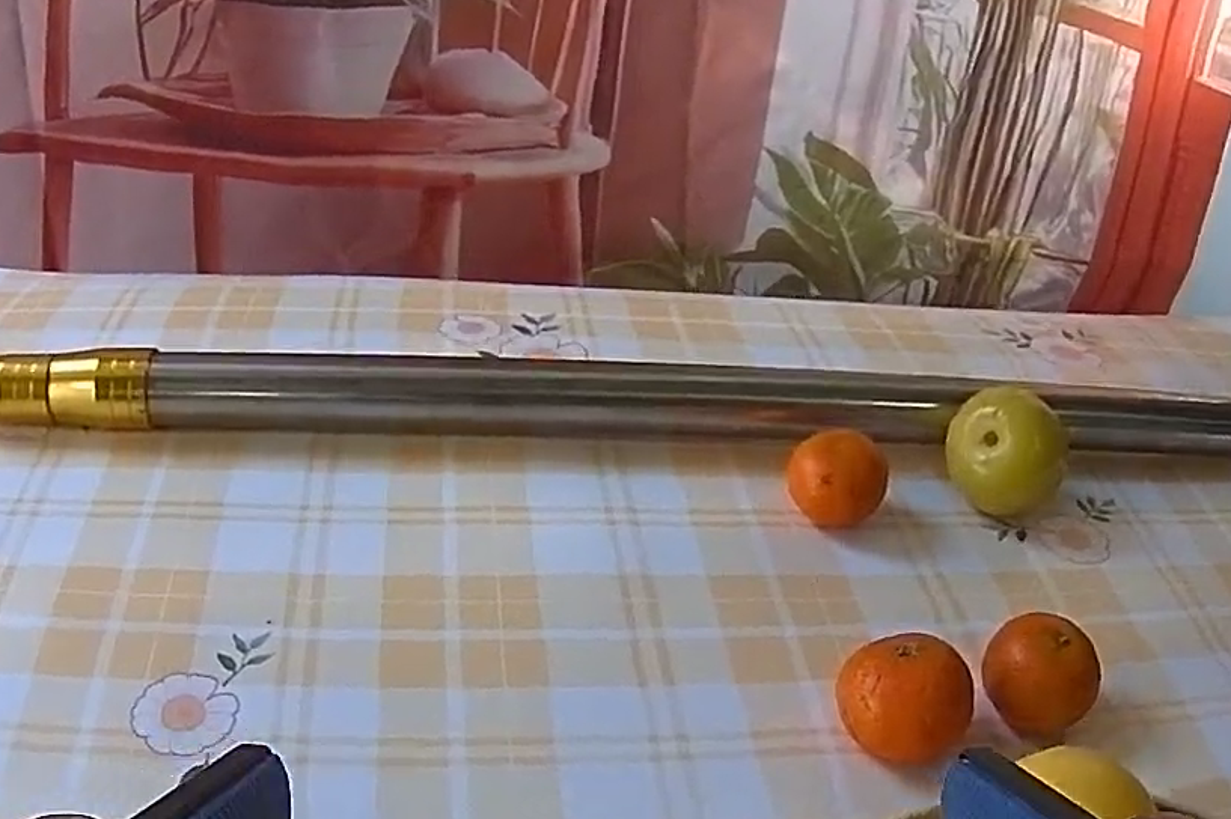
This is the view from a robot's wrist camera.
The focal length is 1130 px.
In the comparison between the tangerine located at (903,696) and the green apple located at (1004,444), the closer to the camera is the tangerine.
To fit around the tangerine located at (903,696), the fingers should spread 39 mm.
